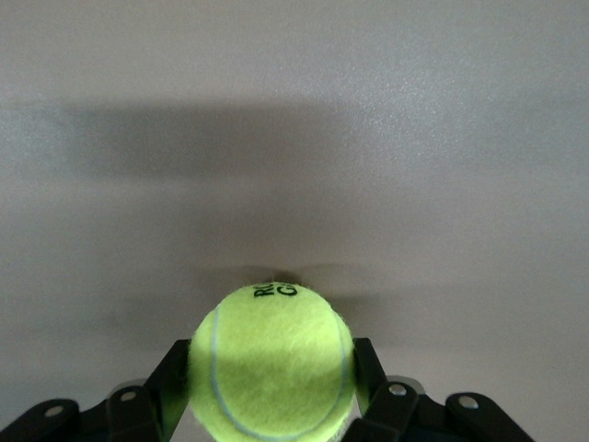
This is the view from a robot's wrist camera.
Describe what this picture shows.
A tennis ball sits between two black gripper fingers in front of a plain, smooth grey surface with soft shadows.
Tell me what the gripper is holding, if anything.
The gripper is holding a yellow-green tennis ball between its two fingers.
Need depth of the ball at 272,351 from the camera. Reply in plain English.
Estimated at 12.4 centimetres.
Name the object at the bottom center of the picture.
A yellow-green tennis ball
